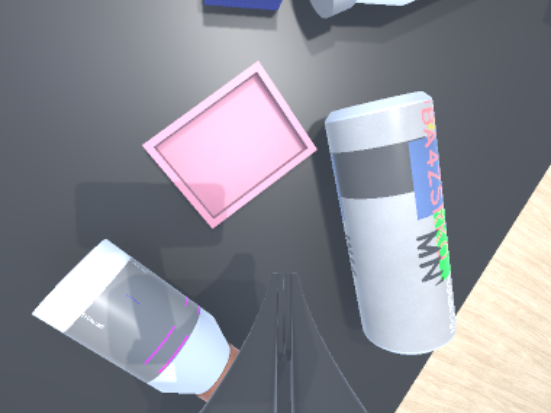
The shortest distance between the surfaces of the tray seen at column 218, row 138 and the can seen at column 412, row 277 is 0.007 metres.
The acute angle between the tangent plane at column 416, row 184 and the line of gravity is 87 degrees.
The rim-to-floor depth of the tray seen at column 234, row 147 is 0.008 metres.
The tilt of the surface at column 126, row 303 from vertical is 54 degrees.
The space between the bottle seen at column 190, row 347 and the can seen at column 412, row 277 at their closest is 0.069 metres.
